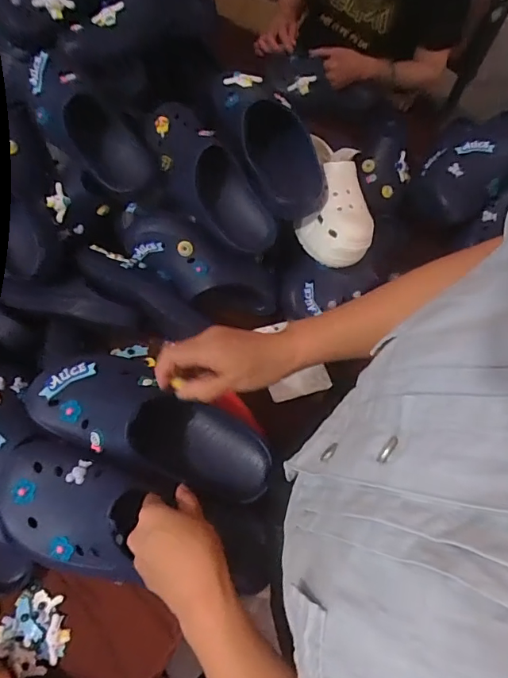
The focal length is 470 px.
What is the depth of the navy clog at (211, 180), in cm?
73.5
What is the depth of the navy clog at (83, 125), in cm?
70.6
